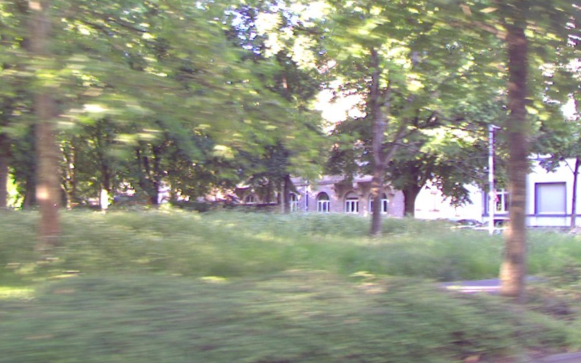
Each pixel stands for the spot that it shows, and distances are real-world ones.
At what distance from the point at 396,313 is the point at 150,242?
730 cm

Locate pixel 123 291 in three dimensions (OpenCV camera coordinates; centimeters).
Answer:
(-151, 96, 561)

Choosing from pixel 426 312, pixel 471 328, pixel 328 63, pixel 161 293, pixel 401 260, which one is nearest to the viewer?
pixel 161 293

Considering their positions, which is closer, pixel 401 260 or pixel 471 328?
pixel 471 328

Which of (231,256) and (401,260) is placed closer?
(231,256)

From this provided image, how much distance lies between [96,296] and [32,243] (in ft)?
22.0

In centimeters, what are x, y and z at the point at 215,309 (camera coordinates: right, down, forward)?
(-65, 105, 531)

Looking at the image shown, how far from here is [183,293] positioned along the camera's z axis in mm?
5925

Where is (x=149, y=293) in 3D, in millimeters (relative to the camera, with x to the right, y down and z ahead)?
(-1273, 966, 5582)

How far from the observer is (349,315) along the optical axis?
18.8 ft

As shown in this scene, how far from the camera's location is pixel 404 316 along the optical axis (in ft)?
19.7

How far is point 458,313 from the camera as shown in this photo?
6274 mm

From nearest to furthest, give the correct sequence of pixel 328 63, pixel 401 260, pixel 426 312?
1. pixel 426 312
2. pixel 328 63
3. pixel 401 260

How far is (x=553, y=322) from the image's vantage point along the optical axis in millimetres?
7580

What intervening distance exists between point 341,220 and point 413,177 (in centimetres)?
1139

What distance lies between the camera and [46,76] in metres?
8.92

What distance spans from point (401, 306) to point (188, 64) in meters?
7.54

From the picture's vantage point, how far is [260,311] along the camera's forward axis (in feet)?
17.7

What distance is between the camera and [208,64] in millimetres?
12282

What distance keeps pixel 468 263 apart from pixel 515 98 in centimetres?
612

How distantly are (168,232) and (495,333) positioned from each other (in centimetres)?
788

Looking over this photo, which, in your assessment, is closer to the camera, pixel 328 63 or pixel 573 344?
pixel 573 344

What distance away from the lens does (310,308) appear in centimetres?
569
